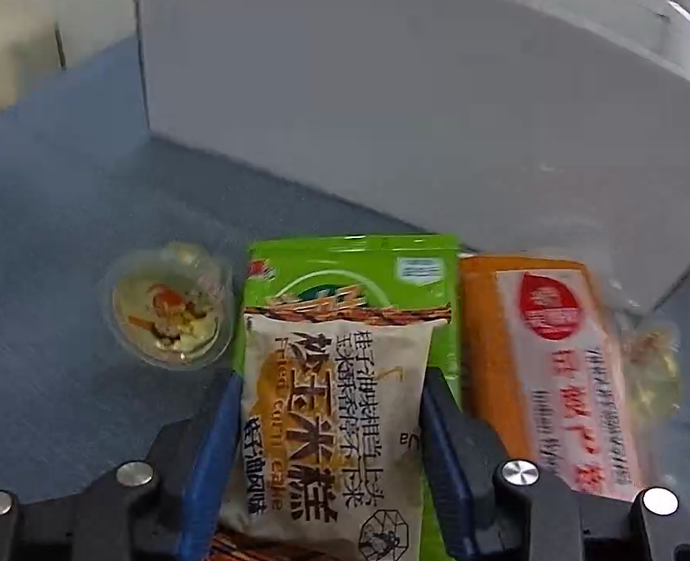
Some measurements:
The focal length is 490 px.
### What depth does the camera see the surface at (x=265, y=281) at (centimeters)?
About 16.3 cm.

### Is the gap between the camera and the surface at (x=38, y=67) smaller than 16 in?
No.

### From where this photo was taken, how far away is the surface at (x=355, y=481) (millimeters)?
About 107 mm.

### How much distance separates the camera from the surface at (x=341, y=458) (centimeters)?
About 10.8 cm.

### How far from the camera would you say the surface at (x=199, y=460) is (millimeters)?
About 83 mm.

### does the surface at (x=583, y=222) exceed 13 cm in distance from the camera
Yes.

